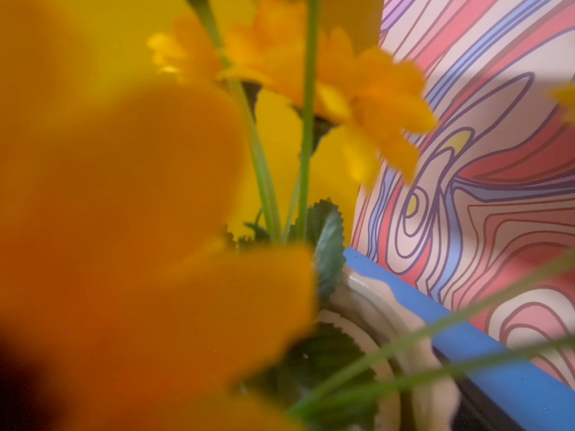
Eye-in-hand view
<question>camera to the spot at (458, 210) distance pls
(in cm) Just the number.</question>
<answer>33.4</answer>
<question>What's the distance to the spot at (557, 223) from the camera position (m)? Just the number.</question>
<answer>0.263</answer>
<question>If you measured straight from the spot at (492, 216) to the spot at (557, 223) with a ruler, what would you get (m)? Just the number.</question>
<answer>0.057</answer>
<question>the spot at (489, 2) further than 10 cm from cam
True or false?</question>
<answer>true</answer>
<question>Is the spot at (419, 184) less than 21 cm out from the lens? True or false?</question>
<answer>false</answer>
